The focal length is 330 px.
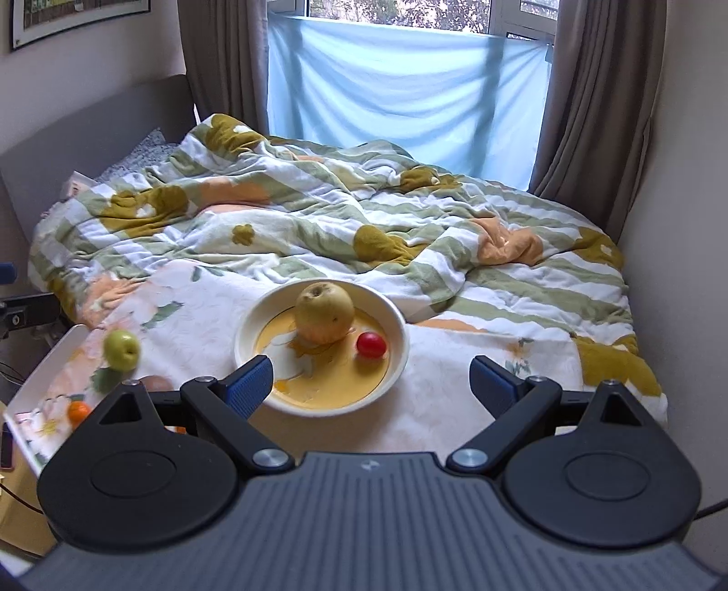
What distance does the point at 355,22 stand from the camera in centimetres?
119.5

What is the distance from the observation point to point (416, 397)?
35.4cm

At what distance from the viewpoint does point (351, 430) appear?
322mm

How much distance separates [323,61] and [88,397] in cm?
157.3

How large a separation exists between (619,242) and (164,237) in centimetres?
164.0

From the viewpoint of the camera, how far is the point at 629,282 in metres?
0.952

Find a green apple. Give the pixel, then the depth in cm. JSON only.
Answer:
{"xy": [121, 349], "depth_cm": 32.3}

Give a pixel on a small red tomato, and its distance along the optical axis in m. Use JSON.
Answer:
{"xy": [371, 344], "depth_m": 0.375}

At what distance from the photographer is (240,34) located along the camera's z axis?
114.5cm

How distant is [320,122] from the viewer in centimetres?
154.0

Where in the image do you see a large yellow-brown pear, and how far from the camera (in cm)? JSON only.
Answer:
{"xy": [324, 312], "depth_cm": 36.8}

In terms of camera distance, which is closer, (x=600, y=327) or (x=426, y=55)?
(x=600, y=327)

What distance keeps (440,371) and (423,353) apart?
3.2 centimetres

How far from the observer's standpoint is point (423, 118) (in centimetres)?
138.2

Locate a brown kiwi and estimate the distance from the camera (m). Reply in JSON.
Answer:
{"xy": [153, 383], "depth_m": 0.303}

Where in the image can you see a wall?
(683, 182)

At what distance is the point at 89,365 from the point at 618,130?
5.320 ft

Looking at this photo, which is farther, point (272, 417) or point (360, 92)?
point (360, 92)

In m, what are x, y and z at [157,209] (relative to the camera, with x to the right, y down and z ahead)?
(-0.696, -0.233, 0.952)

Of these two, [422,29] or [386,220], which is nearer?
[386,220]

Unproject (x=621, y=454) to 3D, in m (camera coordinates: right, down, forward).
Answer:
(0.051, 0.035, 0.047)

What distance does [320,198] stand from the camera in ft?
3.245
